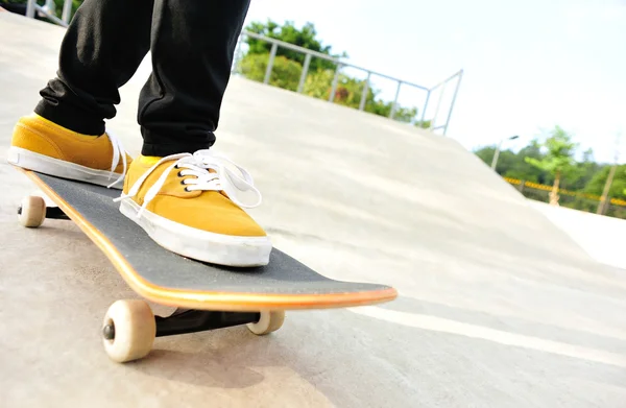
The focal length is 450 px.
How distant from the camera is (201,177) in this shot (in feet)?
2.98

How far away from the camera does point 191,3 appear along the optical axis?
0.88 metres

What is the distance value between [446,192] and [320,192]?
1801 mm

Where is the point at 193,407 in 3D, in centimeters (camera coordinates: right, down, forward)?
(-17, 29, 64)

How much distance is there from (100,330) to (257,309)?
375 millimetres

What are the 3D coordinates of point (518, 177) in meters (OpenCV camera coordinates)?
(18.38, -2.34, 40.06)

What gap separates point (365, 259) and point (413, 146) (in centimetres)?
443

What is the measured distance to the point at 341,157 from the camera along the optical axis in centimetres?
475

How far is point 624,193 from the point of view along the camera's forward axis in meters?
29.6

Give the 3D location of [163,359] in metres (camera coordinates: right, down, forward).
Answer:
(-0.25, 0.26, 0.75)

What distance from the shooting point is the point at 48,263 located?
3.37ft

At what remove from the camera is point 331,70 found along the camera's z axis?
26.0 metres

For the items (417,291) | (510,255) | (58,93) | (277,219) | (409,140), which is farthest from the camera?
(409,140)

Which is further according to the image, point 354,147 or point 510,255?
point 354,147

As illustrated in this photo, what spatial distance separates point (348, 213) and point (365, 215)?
0.15 meters

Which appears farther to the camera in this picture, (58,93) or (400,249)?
(400,249)

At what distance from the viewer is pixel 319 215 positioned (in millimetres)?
2988

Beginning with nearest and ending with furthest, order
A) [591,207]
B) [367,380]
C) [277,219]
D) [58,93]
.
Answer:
1. [367,380]
2. [58,93]
3. [277,219]
4. [591,207]

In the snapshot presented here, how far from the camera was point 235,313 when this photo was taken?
0.87 m

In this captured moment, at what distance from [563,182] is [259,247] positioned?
3519 centimetres

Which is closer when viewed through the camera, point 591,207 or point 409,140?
point 409,140

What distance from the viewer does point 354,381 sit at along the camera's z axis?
0.86 meters

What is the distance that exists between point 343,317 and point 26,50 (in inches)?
212
